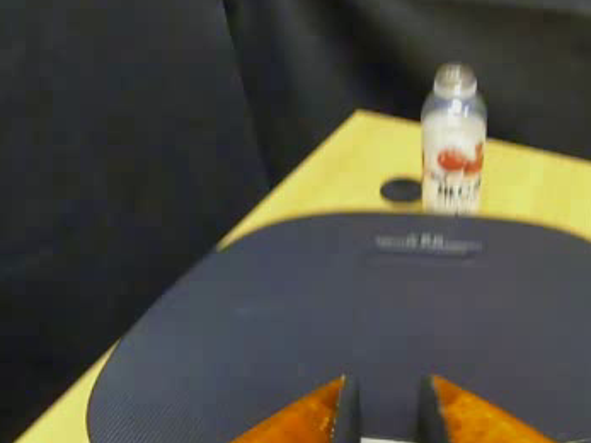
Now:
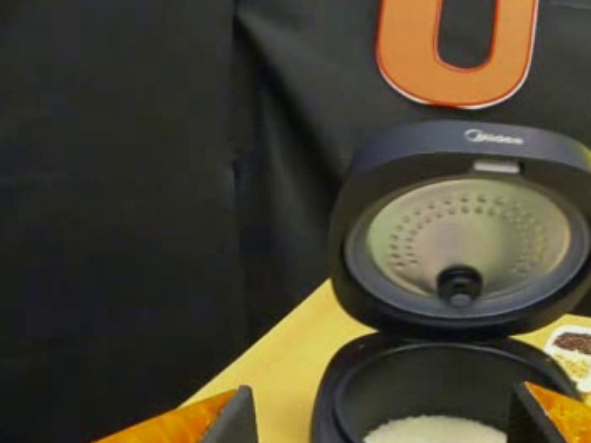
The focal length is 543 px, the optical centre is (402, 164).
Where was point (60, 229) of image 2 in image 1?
[28, 119]
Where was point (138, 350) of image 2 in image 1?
[152, 232]
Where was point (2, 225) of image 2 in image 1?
out of view
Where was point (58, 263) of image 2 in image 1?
[36, 156]
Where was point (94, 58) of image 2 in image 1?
out of view
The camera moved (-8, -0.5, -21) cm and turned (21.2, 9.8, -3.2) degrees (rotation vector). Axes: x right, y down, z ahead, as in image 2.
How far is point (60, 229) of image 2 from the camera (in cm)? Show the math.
In image 1: (28, 119)
Lens distortion: too large to triangulate
Depth ≈ 72.8 cm
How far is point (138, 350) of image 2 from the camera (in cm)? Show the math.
In image 1: (152, 232)
Lens distortion: too large to triangulate
Depth ≈ 88.0 cm
